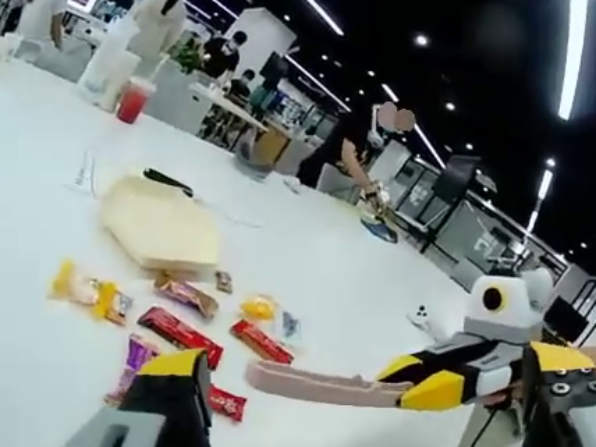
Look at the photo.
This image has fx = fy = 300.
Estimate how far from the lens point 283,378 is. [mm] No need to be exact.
Roughly 148 millimetres.
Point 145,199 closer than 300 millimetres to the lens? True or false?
False.
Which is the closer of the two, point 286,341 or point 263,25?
Point 286,341.
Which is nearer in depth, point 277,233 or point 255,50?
Point 277,233.
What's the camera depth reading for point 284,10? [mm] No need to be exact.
Roughly 4723 millimetres.
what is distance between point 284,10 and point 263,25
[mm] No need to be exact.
Roughly 514 millimetres.
